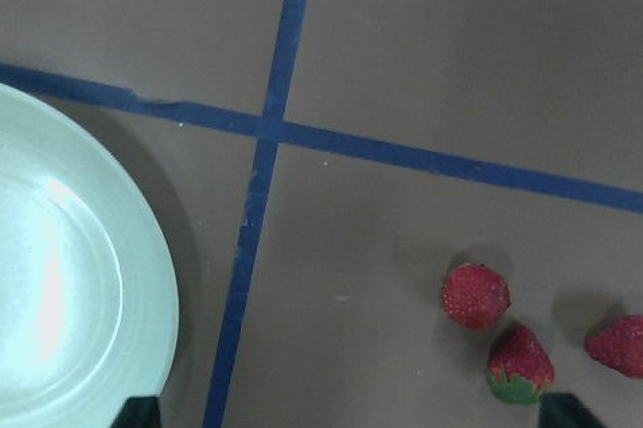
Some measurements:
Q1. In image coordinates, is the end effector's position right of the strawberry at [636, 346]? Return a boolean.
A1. False

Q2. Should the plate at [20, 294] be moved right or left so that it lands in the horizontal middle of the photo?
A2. right

